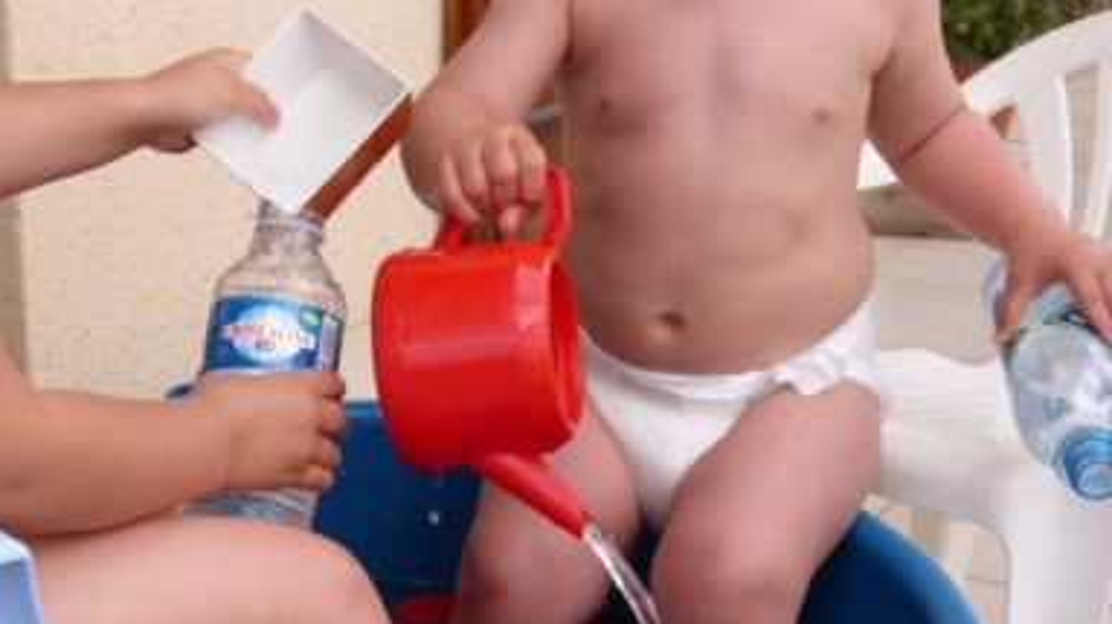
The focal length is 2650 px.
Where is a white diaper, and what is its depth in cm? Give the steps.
Pixel: (706, 401)
Edge pixels: (614, 433), (875, 352)
Apparent span = sqrt((875 - 614)**2 + (433 - 352)**2) = 273 px
Physical span ~ 17.2 cm
Depth = focal length * physical span / apparent span = 2650 * 17.2 / 273 = 167.0 cm
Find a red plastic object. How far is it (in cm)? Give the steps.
Pixel: (483, 358)
Edge pixels: (454, 219), (506, 489)
Apparent span = sqrt((506 - 454)**2 + (489 - 219)**2) = 275 px
Physical span ~ 14.3 cm
Depth = focal length * physical span / apparent span = 2650 * 14.3 / 275 = 137.8 cm
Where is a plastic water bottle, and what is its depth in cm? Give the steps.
Pixel: (274, 335)
Edge pixels: (256, 518), (285, 213)
Apparent span = sqrt((285 - 256)**2 + (518 - 213)**2) = 306 px
Physical span ~ 17.1 cm
Depth = focal length * physical span / apparent span = 2650 * 17.1 / 306 = 148.1 cm
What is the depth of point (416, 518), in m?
1.831
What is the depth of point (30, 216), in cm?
198.2
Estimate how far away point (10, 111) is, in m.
1.472
